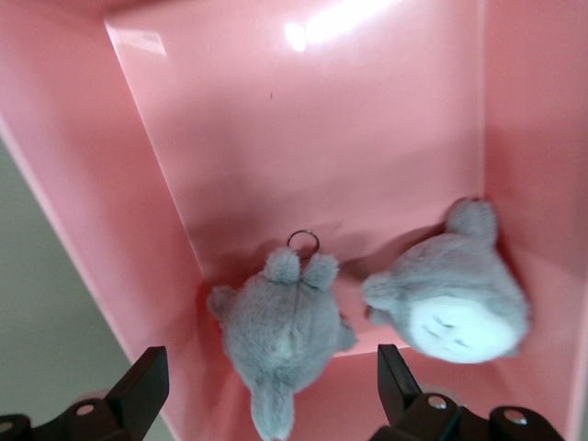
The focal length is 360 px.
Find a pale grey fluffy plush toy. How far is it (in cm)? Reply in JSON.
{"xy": [285, 330], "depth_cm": 22.8}
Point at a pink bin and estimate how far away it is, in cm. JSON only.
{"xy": [180, 133], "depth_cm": 23.5}
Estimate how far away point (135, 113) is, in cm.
23.0
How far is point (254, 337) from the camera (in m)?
0.23
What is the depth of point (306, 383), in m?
0.24
